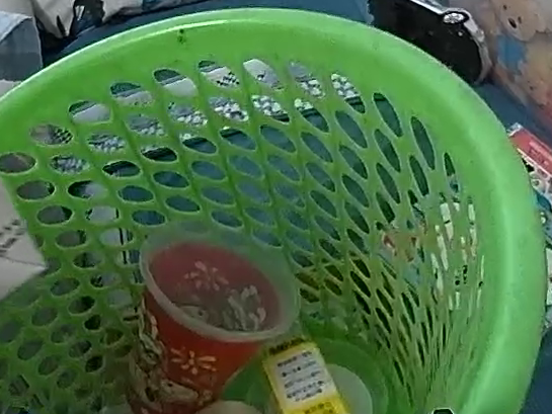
Moving the green perforated basket near 315,135 toward the red cup near 220,295: is that a move to the left or to the right in this view? -> Left.
Is the red cup near 220,295 too wide to fit in the gripper, which opens to 5 centimeters? Answer yes or no. -> Yes.
In the camera image, is the green perforated basket near 315,135 up or down from the red cup near 220,295? -> Up.
